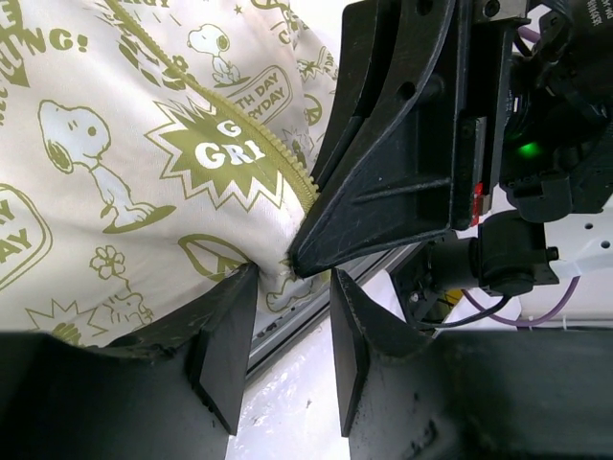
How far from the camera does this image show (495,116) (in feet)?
0.495

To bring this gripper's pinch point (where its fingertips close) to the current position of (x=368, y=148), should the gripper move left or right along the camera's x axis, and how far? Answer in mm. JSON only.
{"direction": "right", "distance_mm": 28}

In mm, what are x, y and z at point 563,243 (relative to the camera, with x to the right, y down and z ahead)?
(243, 10, 352)

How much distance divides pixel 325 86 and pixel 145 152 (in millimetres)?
263

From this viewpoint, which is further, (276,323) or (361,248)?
(276,323)

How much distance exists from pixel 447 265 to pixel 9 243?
418 mm

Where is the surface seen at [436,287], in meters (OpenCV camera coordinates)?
(0.163, 0.068, 0.472)

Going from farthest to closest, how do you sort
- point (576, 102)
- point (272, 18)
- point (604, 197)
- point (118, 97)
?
point (272, 18), point (604, 197), point (576, 102), point (118, 97)

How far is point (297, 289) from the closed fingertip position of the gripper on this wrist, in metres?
0.006

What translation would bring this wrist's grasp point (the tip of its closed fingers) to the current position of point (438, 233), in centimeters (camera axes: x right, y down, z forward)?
(6.2, -1.7, 1.0)

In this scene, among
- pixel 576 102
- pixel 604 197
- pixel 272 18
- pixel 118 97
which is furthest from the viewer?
pixel 272 18

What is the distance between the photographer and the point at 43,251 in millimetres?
142

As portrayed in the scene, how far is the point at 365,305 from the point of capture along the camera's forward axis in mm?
101

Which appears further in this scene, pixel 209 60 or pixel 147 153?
pixel 209 60

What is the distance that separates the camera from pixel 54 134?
13.1 cm

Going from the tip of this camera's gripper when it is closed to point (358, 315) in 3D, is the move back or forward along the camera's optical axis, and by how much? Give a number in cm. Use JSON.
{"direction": "back", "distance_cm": 5.7}

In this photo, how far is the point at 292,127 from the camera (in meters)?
0.306

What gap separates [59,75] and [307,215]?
96mm

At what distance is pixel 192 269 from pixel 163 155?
48 millimetres

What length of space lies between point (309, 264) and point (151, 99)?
79mm

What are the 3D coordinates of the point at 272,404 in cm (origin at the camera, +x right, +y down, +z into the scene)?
(-2.5, 12.4, 27.2)

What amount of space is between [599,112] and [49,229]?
0.876ft

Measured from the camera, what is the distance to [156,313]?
16.0 cm

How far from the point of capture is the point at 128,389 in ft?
0.166

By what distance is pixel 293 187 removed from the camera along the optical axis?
0.453 ft

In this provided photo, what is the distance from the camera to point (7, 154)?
13.6cm

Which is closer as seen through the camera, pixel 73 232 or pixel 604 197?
pixel 73 232
